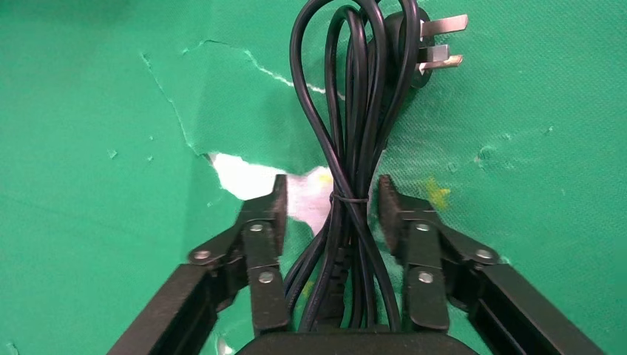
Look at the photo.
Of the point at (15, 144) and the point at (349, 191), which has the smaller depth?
The point at (349, 191), by the look of it.

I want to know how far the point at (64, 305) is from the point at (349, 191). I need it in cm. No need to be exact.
Approximately 25 cm.

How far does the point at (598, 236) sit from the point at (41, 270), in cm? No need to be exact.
Estimated: 37 cm.

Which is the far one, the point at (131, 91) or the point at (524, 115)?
The point at (131, 91) is further away.

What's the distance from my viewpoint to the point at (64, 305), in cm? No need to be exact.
About 25 cm from the camera.

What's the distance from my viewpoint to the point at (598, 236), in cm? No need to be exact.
16 cm, roughly.

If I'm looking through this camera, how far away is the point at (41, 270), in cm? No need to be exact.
Approximately 25 cm.

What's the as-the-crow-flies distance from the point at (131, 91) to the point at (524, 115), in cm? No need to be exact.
It comes to 25 cm.

